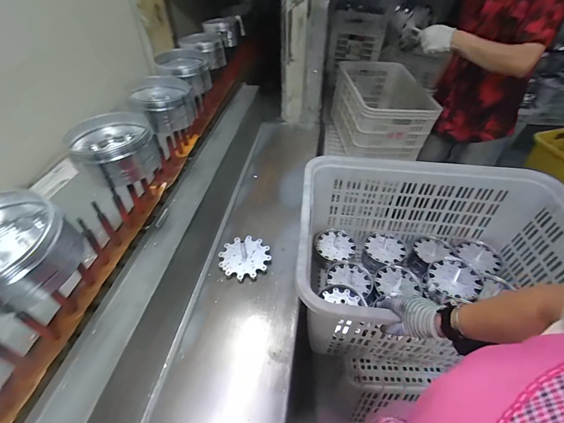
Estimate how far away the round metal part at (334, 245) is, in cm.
119.4
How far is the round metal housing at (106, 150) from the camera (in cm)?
62.5
